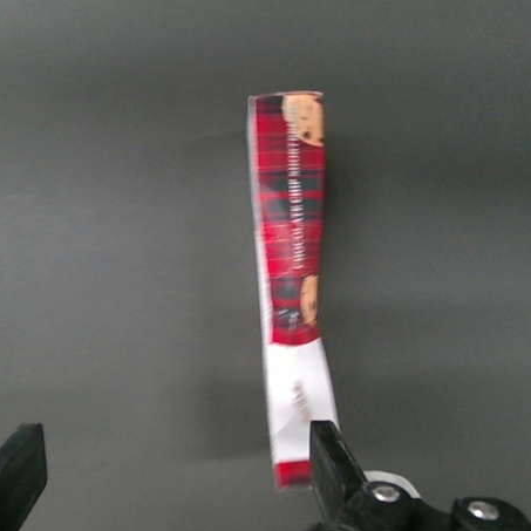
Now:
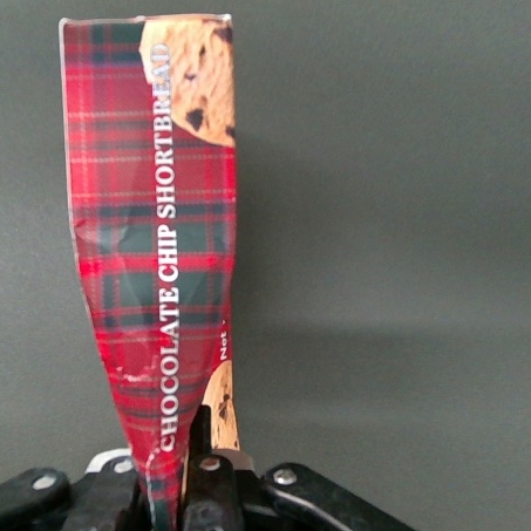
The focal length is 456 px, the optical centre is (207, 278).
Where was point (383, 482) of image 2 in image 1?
[411, 324]
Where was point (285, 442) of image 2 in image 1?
[353, 303]
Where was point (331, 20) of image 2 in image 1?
[370, 52]
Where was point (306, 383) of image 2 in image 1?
[364, 269]
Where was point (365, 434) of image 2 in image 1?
[399, 297]
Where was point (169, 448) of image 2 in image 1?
moved
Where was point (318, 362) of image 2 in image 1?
[370, 257]
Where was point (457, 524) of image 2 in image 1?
[456, 346]
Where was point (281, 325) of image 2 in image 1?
[348, 237]
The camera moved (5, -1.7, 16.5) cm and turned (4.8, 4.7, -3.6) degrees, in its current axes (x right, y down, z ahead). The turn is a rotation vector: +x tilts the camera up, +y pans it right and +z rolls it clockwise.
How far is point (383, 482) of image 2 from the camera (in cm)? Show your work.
Same point in image 1: (411, 324)
Lens distortion: small
Without the rotation = (411, 324) rotated by (-4.8, -4.7, 3.6) degrees = (366, 372)
Parallax in y = 372 - 482 = -110 px
Pixels from centre = 372 - 278 = 94 px
Depth = (focal length × move down - pixels from centre × move ahead) / parallax = (456 × (-1.7) - 94 × 16.5) / (-110) = (-775.2 - 1551) / (-110) = -2326.2 / (-110) = 21.1 cm
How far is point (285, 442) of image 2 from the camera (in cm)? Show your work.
Same point in image 1: (353, 303)
Lens distortion: small
Without the rotation = (353, 303) rotated by (-4.8, -4.7, 3.6) degrees = (311, 348)
Parallax in y = 348 - 442 = -94 px
Pixels from centre = 348 - 278 = 70 px
Depth = (focal length × move down - pixels from centre × move ahead) / parallax = (456 × (-1.7) - 70 × 16.5) / (-94) = (-775.2 - 1155) / (-94) = -1930.2 / (-94) = 20.5 cm
